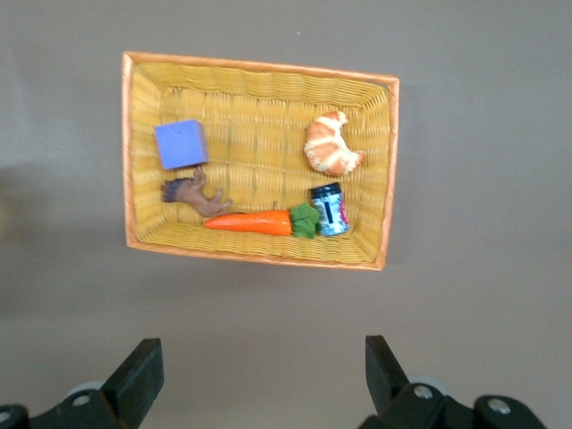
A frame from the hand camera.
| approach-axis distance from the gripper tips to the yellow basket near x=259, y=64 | 33.6 cm |
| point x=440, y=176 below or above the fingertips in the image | Above |
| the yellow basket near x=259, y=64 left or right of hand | Left |
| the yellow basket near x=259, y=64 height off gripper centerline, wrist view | 22.9 cm up |
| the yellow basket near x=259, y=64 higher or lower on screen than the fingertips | Higher |
